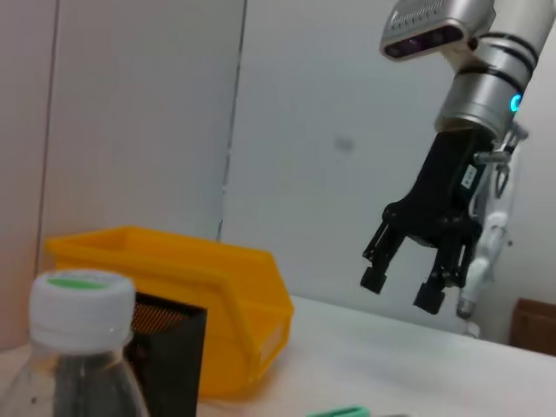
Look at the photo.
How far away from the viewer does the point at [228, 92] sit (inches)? 34.9 inches
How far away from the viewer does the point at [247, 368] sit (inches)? 18.0 inches
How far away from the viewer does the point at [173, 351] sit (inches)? 13.5 inches
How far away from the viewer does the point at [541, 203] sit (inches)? 96.6 inches
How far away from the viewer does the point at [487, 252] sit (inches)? 81.2 inches
